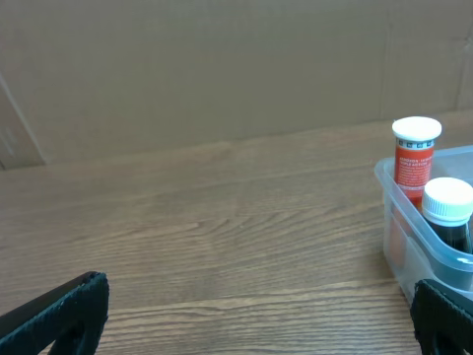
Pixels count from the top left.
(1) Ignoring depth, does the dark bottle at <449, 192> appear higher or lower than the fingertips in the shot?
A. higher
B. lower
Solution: A. higher
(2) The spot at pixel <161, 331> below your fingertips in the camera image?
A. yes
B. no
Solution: A. yes
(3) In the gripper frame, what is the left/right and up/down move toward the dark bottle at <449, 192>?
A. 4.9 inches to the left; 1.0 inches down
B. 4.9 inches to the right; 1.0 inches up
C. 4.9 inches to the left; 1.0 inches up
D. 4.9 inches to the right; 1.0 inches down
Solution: D. 4.9 inches to the right; 1.0 inches down
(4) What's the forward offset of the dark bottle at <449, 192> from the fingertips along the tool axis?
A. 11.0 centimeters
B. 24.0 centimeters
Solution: A. 11.0 centimeters
